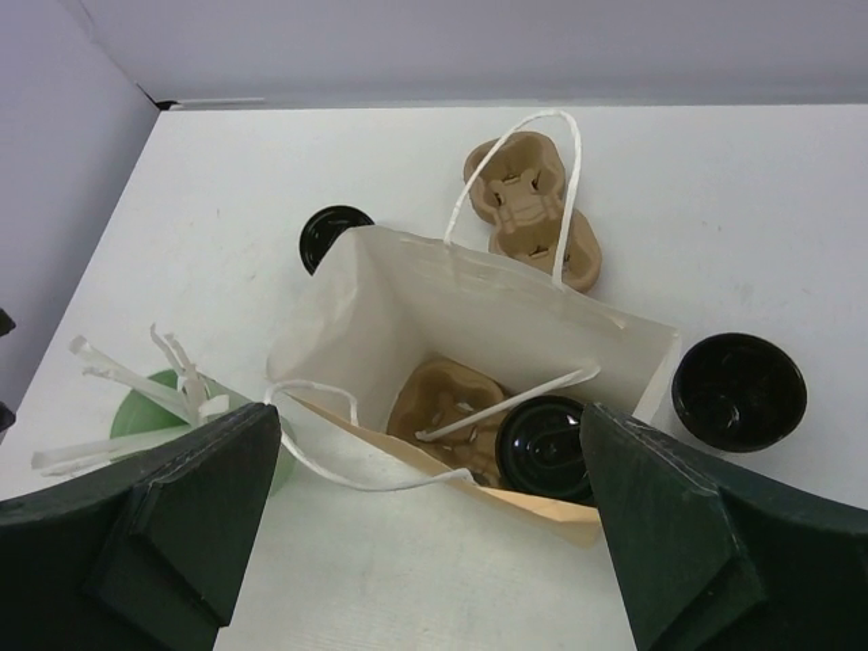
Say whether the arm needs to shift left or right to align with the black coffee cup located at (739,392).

right

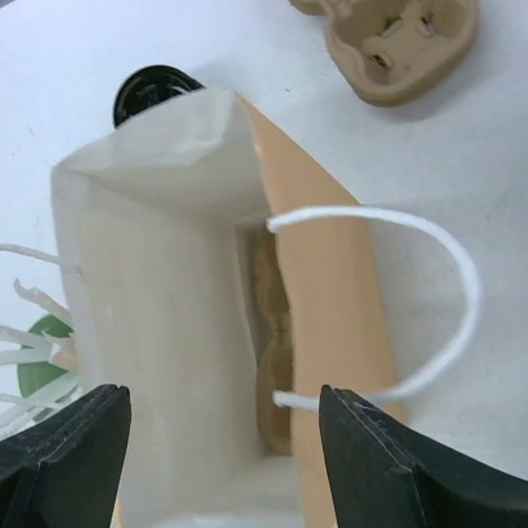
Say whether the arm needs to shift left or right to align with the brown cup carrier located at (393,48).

right

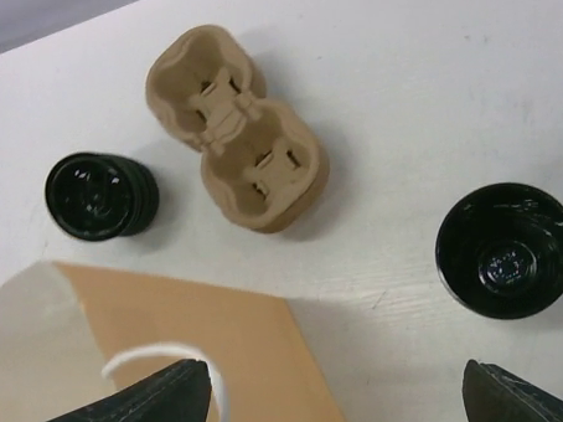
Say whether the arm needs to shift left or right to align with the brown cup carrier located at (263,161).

left

